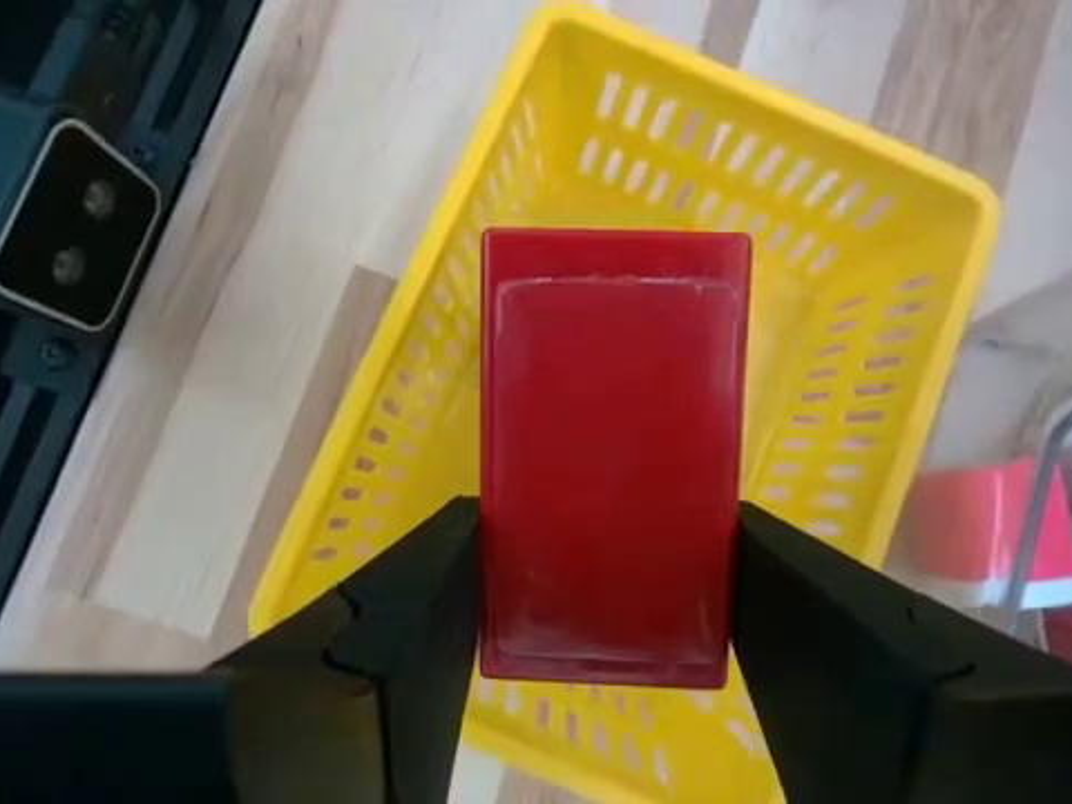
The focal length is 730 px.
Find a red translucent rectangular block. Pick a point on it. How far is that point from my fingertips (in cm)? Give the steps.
Where the fingertips would meet: pixel (604, 530), depth: about 10.9 cm
Red translucent rectangular block: pixel (615, 304), depth: about 9.1 cm
Ahead = object depth - fingertip depth = 9.1 - 10.9 = -1.8 cm
Right of the fingertips: about 0.0 cm
Down from the fingertips: about -3.1 cm
Straight-line distance = sqrt(ahead^2 + right^2 + down^2) = sqrt((-1.8)^2 + 0.0^2 + (-3.1)^2) = 3.6 cm
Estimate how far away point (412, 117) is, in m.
0.215
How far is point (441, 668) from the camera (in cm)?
7.7
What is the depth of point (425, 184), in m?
0.213
